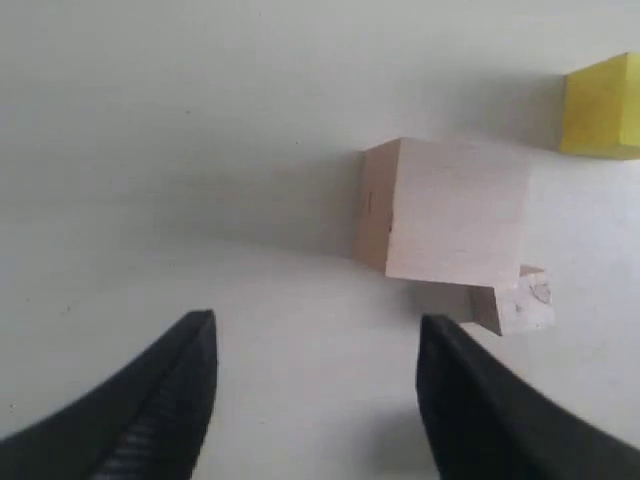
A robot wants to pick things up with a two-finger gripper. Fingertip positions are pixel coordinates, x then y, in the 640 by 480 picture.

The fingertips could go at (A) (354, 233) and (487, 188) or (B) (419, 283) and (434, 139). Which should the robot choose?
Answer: B

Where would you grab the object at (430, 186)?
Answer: [[428, 284], [445, 140]]

